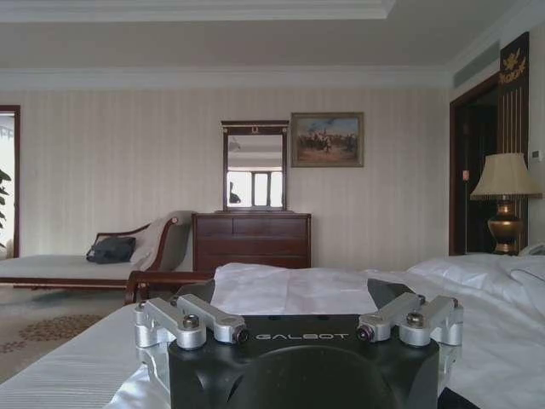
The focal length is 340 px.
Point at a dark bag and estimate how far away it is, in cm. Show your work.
Pixel: (111, 249)
Edge pixels: (89, 250), (134, 250)
Apparent size = 134 − 89 = 45 px
Physical size ≈ 43.4 cm
Distance = focal length × physical size ÷ apparent size = 340 × 43.4 ÷ 45 = 327.9 cm
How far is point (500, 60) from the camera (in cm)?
276.8
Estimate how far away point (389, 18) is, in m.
2.74
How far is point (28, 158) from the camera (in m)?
3.78
